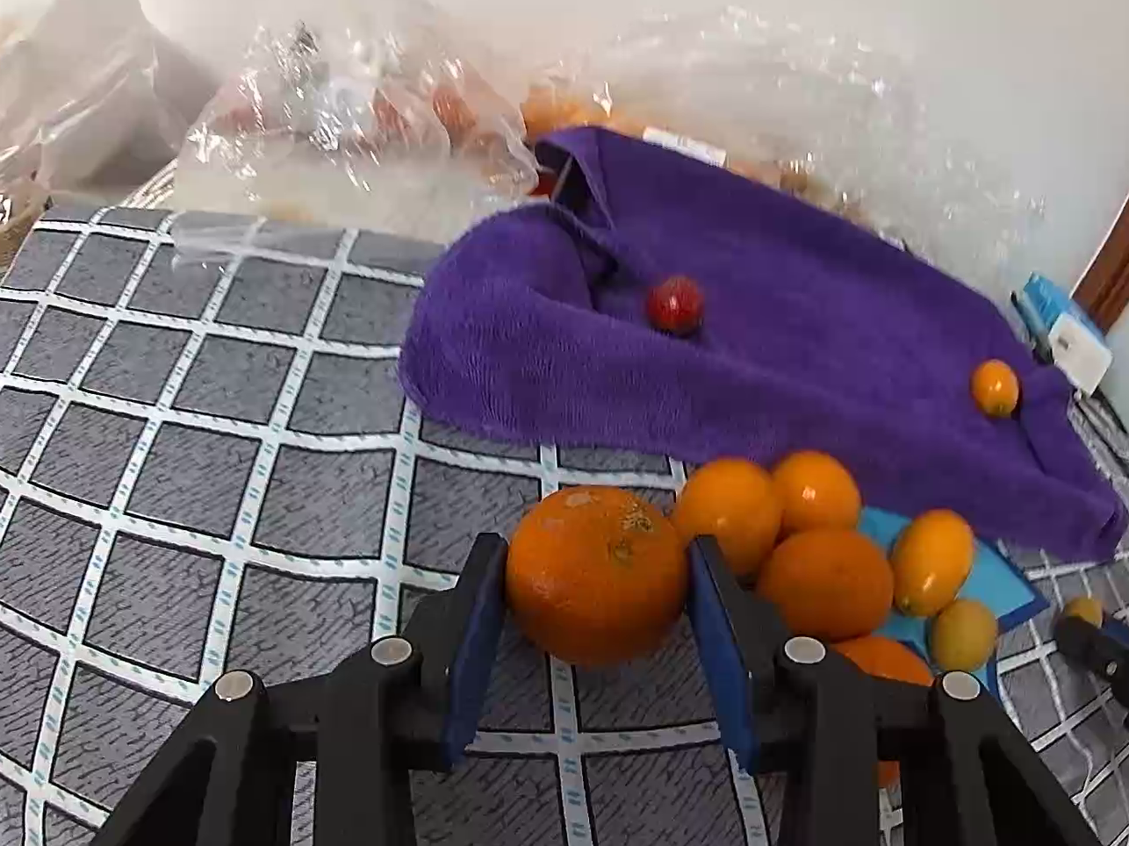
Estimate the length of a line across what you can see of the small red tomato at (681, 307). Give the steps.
Actual span ~ 2.4 cm
Edge pixels: (644, 307), (704, 307)
Apparent span = 704 - 644 = 60 px
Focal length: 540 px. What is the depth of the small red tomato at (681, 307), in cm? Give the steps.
Depth = focal length * actual span / apparent span = 540 * 2.4 / 60 = 21.6 cm
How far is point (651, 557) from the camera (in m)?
0.101
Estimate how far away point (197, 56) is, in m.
0.310
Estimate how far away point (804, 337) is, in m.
0.248
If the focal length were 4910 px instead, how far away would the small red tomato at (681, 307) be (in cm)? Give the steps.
Depth = focal length * actual span / apparent span = 4910 * 2.4 / 60 = 196.4 cm
